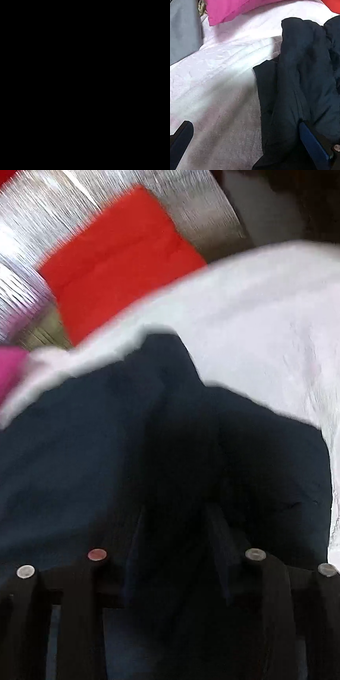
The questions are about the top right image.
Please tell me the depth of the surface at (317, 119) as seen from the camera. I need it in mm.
About 113 mm

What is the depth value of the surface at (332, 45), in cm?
About 16.1 cm

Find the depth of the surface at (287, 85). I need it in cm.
About 13.7 cm

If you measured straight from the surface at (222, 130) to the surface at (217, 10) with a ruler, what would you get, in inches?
About 9.7 in

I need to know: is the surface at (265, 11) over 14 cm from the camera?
Yes

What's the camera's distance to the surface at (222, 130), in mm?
About 164 mm

